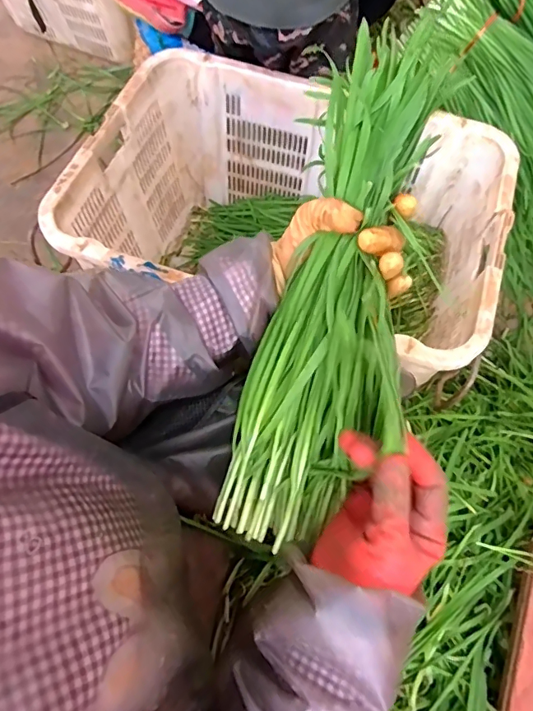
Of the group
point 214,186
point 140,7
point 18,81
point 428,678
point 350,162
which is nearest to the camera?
point 350,162

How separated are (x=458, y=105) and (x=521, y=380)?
56.4cm

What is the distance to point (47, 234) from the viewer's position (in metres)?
0.68

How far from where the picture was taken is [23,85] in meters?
1.28

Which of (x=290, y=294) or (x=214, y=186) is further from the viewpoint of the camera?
(x=214, y=186)

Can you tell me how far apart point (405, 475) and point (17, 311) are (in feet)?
0.85

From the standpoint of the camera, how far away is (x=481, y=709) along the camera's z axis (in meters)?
0.51

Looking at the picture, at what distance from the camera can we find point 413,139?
37.4 cm

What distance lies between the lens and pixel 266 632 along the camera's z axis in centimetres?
30.6

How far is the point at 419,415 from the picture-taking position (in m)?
0.70

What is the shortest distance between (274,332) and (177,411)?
0.14m

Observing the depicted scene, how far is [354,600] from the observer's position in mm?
277

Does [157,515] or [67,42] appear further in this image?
[67,42]

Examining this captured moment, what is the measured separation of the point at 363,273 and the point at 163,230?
30.90 inches

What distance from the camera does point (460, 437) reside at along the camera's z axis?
2.203 feet

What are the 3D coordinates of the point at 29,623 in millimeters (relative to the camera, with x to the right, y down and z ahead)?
(-111, 126, 221)

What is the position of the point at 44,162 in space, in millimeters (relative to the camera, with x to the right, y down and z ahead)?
(-567, -491, 1198)

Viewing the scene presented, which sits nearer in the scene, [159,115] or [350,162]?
[350,162]

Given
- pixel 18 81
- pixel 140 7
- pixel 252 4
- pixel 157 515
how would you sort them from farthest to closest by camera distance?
1. pixel 18 81
2. pixel 140 7
3. pixel 252 4
4. pixel 157 515

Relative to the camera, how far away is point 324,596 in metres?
0.28

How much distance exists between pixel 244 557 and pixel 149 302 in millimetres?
291

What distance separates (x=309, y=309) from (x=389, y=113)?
0.17m

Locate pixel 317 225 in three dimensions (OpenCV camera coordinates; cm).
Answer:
(4.3, -10.8, 39.1)
